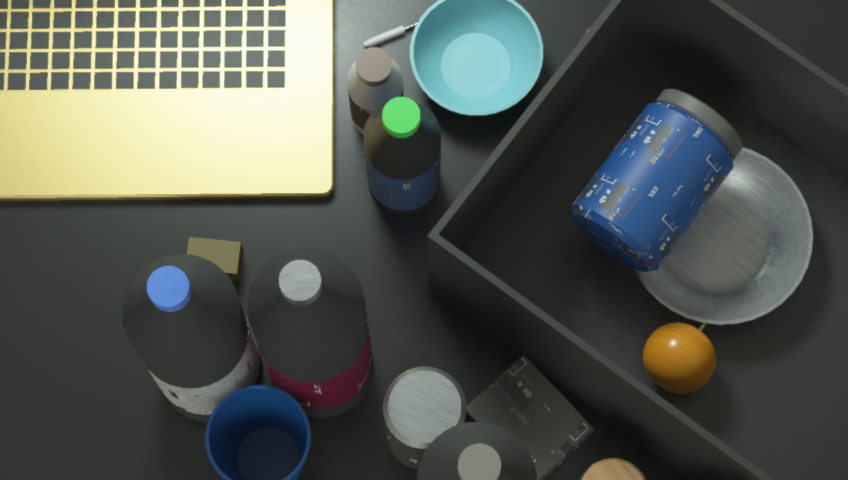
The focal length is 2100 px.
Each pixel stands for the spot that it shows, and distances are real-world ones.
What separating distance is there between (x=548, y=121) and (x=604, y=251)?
0.425ft

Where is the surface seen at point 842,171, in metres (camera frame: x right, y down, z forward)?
(0.362, -0.059, 1.815)

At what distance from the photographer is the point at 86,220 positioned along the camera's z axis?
1.826 meters

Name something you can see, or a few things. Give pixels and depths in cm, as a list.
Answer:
- bottle (403, 156): 168.9 cm
- can (420, 411): 165.9 cm

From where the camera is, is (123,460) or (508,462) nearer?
(508,462)

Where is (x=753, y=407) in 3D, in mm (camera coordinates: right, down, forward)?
(279, 142, 1779)

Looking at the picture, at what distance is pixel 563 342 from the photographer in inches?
64.83

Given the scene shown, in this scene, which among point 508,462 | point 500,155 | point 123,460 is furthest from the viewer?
point 123,460

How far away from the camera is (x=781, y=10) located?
6.149ft

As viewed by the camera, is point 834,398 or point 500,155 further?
point 834,398

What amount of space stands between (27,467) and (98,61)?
1.185ft

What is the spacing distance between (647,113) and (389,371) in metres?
0.310

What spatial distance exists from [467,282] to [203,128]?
0.981 ft

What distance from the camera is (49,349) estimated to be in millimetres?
1797

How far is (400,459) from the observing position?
69.07 inches

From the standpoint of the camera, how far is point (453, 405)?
5.446 ft

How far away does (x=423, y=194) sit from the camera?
1.781 m

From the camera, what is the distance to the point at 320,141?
6.009 ft
